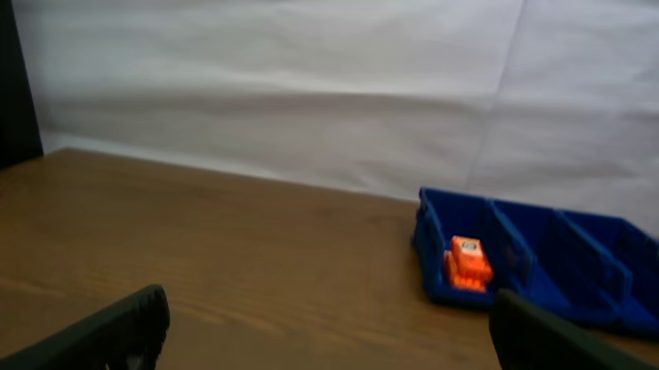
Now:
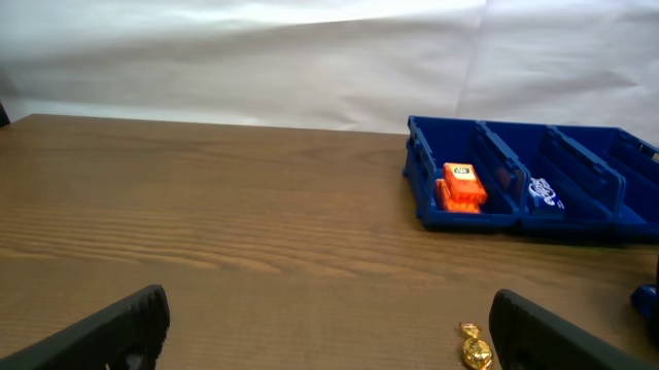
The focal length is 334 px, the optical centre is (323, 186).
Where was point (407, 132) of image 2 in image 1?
[417, 199]
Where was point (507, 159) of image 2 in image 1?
[514, 241]
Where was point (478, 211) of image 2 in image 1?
[484, 289]
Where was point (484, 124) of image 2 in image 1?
[492, 203]
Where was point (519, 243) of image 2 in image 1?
hidden
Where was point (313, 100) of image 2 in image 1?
[329, 161]
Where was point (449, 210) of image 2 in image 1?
[455, 285]
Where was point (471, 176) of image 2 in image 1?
[478, 252]
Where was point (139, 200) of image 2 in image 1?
[155, 244]
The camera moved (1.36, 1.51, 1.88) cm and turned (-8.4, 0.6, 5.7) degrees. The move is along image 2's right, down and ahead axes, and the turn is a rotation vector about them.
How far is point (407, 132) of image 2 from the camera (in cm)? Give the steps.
In image 1: (417, 199)
Lens distortion: small
Without the rotation = (417, 199) rotated by (8.4, -0.6, -5.7) degrees = (412, 141)
Shift in y = 141 − 132 = 9 px, too small to triangulate
Depth ≈ 62.4 cm
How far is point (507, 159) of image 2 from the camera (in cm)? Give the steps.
In image 1: (514, 241)
Lens distortion: small
Without the rotation = (514, 241) rotated by (8.4, -0.6, -5.7) degrees = (510, 173)
Shift in y = 173 − 159 = 14 px
Pixels from centre = 173 − 186 = -13 px
Depth = (focal length × move down − pixels from centre × move ahead) ÷ shift = (334 × 1.51 − (-13) × 1.88) ÷ 14 = (504.34 − (-24.44)) ÷ 14 = 528.78 ÷ 14 = 37.8 cm
